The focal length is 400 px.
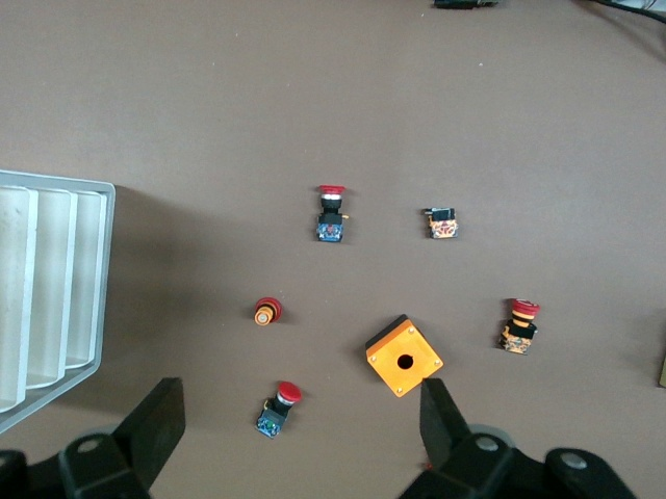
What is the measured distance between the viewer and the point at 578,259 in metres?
0.586

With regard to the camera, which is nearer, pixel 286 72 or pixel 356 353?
pixel 286 72

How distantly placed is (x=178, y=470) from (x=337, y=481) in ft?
0.825

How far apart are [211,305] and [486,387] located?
433mm

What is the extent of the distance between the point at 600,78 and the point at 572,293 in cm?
30.6

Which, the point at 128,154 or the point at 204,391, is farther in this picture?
the point at 204,391

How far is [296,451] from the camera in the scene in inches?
24.59

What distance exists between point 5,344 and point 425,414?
487mm

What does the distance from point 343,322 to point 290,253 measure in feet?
0.426

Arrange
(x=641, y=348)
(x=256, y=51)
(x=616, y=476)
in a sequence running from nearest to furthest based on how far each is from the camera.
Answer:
1. (x=616, y=476)
2. (x=256, y=51)
3. (x=641, y=348)

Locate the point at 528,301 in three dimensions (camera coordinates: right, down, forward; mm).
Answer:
(284, 71, 593)

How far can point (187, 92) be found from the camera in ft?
1.857

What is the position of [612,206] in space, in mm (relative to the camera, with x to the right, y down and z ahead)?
(399, -69, 577)

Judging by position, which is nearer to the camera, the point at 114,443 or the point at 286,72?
the point at 114,443

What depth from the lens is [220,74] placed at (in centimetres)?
56.3

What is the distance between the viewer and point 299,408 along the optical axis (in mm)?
616

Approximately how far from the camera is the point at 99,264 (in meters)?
0.576

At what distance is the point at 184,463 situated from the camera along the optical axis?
0.629m

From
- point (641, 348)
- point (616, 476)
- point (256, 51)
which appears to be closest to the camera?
point (616, 476)

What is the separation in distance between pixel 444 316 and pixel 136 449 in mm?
532

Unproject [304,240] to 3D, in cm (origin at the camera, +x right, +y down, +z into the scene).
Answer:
(-4.6, -2.0, 58.8)

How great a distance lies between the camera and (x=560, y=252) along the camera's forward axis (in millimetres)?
585

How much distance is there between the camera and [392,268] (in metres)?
0.591
